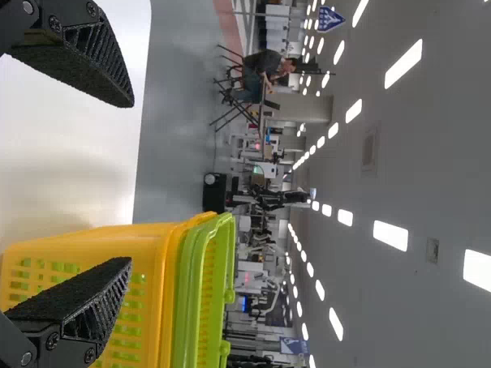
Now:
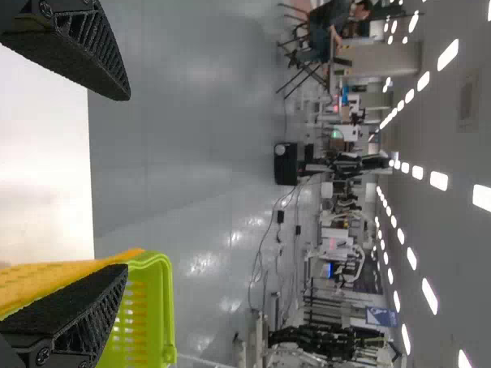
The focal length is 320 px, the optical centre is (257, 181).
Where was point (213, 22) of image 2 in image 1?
[164, 52]
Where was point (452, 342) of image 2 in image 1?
[355, 365]
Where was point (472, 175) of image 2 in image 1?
[372, 213]
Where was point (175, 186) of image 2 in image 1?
hidden
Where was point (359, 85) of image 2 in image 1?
[276, 128]
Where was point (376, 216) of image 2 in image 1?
[287, 252]
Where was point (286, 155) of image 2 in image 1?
[215, 184]
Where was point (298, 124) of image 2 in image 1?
[225, 157]
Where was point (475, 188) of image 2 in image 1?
[375, 224]
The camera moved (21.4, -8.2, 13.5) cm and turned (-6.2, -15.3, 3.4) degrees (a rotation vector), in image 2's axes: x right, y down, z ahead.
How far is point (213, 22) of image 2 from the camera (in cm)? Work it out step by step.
Same point in image 1: (164, 52)
Lens distortion: small
Corrected for the turn = (164, 52) rotated by (6.2, 15.3, -3.4) degrees = (241, 20)
Disparity in x = 241 - 213 = 28 px
Pixels from centre = 241 - 257 = -16 px
Depth = (focal length * move right - pixels from centre * move ahead) / disparity = (320 * 21.4 - (-16) * 13.5) / 28 = (6848 - (-216)) / 28 = 7064 / 28 = 252.3 cm
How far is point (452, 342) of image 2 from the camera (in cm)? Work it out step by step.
Same point in image 1: (355, 365)
Lens distortion: small
Corrected for the turn = (355, 365) rotated by (6.2, 15.3, -3.4) degrees = (461, 333)
Disparity in x = 461 - 452 = 9 px, too small to triangulate
Depth ~ 495.5 cm
